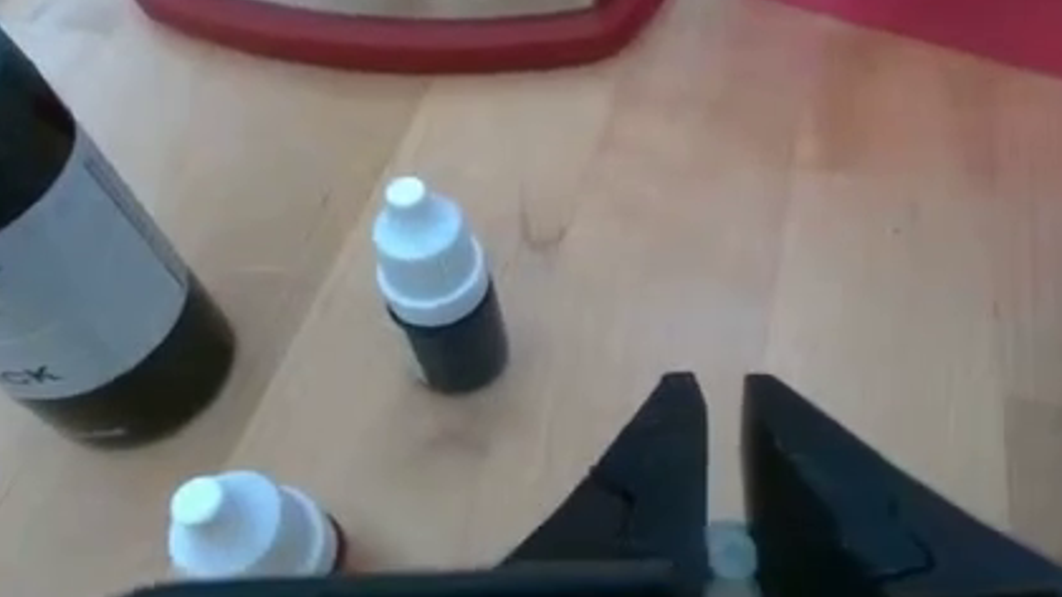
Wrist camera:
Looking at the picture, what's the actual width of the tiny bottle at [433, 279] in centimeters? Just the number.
1.7
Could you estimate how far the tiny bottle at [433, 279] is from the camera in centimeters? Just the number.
13.1
